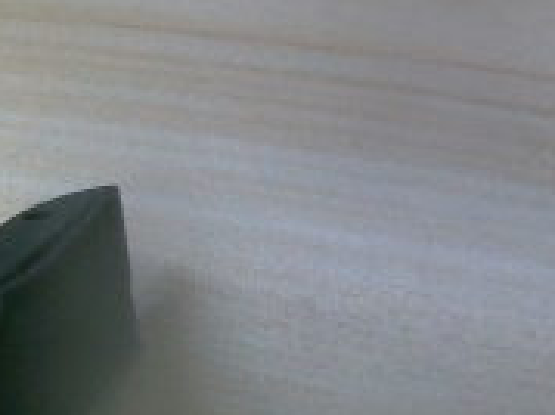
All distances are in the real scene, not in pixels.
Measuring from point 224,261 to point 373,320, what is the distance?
28mm

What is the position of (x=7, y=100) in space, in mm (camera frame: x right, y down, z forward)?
(-51, -21, 140)

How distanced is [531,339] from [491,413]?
14mm

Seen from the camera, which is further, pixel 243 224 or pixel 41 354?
pixel 243 224

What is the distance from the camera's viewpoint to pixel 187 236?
0.403ft

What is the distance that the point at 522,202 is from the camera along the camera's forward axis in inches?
4.51

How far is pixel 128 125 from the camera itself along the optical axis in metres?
0.133

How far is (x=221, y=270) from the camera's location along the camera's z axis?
11.9 cm

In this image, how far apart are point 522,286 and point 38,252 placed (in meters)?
0.075

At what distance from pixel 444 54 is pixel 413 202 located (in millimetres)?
32

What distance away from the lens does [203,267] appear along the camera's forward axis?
0.120 metres

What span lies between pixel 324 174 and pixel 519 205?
0.117ft

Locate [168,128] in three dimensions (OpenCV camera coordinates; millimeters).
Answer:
(-20, -15, 132)

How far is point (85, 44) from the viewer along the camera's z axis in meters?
0.143

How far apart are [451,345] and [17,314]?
0.067m

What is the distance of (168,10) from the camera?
14.3 centimetres

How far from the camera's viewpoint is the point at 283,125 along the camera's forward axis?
0.419ft

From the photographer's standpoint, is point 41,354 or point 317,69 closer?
point 41,354

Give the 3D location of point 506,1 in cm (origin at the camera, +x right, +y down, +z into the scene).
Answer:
(4.6, -4.2, 12.9)

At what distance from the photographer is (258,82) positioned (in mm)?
132

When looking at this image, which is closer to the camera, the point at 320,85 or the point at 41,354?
the point at 41,354
